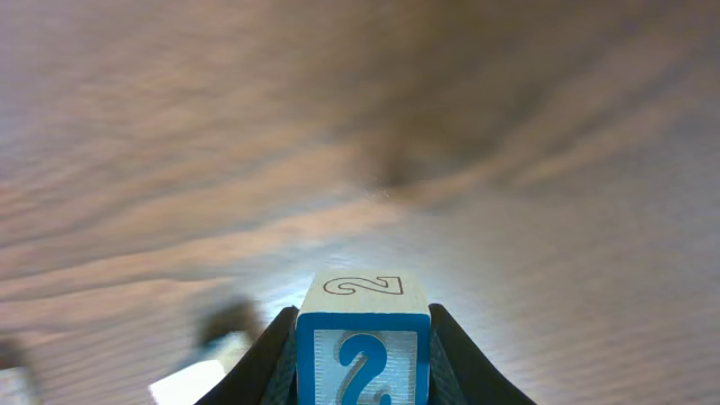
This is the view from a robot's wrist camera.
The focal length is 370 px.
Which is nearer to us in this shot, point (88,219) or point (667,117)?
Point (667,117), it seems.
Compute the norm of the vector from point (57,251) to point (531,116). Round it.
roughly 10 inches
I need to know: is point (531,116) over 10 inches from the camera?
No.
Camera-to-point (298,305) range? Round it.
Estimated at 7 inches.
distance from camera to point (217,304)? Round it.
Depth: 7 inches.
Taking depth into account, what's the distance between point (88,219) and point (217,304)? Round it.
Just about 3 inches.
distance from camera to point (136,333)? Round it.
7 inches from the camera.
